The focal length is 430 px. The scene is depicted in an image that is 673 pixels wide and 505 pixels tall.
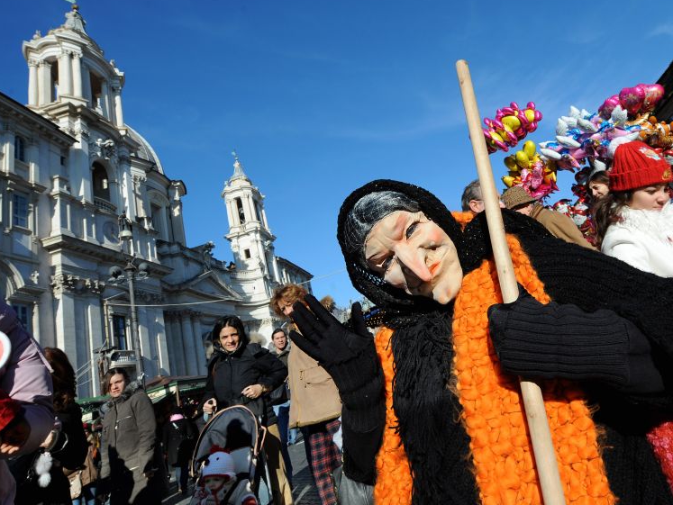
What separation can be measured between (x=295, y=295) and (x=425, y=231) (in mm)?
3264

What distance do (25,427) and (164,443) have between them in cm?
708

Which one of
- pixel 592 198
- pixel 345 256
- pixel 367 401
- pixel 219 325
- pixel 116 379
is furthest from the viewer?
pixel 116 379

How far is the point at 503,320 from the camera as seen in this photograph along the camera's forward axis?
1117 millimetres

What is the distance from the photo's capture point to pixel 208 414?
4.69m

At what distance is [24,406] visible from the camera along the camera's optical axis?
5.56 ft

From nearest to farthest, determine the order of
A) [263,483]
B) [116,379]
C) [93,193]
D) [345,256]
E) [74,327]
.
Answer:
[345,256] < [263,483] < [116,379] < [74,327] < [93,193]

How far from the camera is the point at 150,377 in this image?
23430 mm

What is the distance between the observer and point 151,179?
112 feet

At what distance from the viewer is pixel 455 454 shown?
1.27 metres

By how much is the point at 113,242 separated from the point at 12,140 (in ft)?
22.8

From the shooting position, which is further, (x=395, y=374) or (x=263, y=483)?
(x=263, y=483)

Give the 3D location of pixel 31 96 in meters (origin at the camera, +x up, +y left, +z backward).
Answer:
(9.24, 18.14, -25.00)

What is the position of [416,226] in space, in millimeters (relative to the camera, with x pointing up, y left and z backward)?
(89, -275, -1471)

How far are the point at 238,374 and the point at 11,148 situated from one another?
21.2 meters

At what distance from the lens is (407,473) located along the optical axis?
140 cm

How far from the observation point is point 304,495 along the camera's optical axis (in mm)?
6109

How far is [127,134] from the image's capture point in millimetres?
28667

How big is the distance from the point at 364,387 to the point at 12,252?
2166 centimetres

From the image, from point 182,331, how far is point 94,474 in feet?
85.2

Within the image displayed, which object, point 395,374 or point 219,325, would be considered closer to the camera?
point 395,374

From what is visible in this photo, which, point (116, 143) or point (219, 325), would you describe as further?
point (116, 143)

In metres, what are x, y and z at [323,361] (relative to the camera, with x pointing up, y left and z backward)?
(-0.37, 0.04, -1.44)
